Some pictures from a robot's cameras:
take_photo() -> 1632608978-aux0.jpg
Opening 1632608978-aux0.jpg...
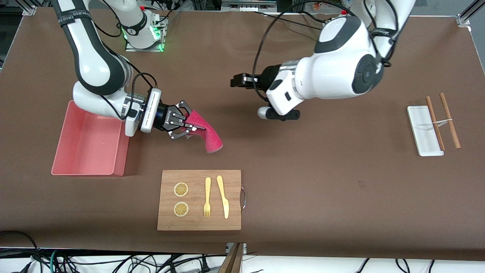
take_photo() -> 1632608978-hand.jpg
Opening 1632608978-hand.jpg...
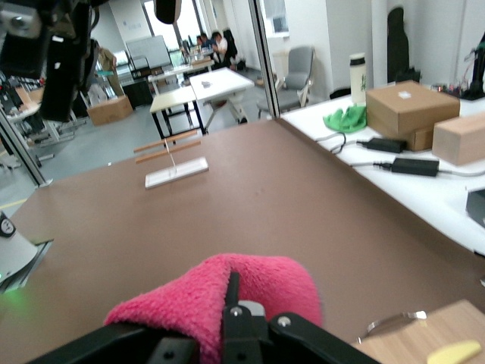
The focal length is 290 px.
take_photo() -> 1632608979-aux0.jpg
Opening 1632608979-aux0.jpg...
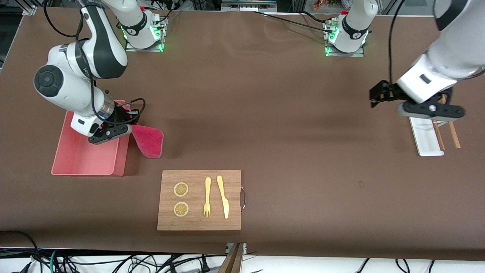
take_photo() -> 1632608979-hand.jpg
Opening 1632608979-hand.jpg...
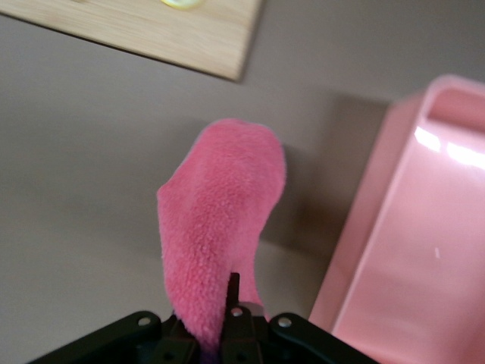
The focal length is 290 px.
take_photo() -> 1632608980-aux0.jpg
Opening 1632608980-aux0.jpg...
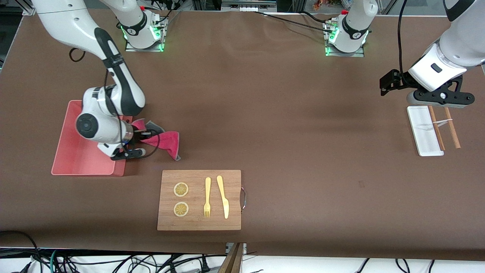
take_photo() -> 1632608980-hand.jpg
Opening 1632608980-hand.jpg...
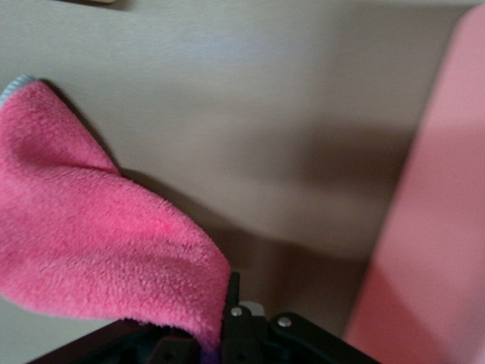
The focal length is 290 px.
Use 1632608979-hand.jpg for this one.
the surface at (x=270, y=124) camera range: 34cm
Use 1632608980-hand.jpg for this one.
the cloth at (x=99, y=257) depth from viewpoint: 14cm
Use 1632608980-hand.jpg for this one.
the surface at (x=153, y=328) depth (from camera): 11cm
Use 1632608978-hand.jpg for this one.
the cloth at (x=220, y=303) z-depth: 12cm
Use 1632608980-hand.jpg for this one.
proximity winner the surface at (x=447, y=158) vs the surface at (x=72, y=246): the surface at (x=447, y=158)
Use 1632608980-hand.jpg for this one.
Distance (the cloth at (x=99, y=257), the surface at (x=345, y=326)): 17cm
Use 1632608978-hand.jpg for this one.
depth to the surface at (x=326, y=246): 60cm
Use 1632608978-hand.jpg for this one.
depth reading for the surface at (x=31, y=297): 66cm
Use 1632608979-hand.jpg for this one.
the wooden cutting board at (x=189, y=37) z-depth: 32cm
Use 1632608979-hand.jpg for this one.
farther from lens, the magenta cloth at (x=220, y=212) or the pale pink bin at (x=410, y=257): the pale pink bin
